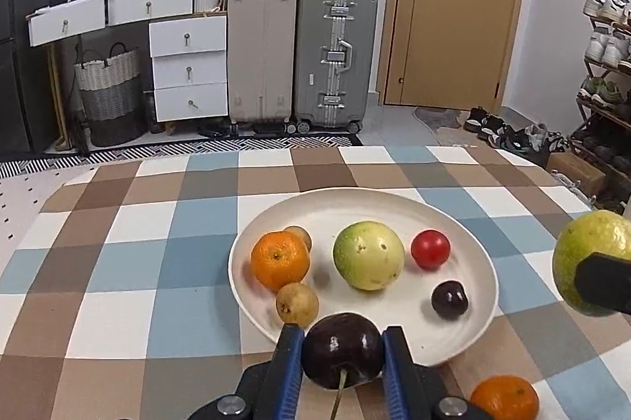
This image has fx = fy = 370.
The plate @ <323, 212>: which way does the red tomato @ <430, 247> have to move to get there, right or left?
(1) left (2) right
(1) left
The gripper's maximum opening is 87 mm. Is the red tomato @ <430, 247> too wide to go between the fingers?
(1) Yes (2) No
(2) No
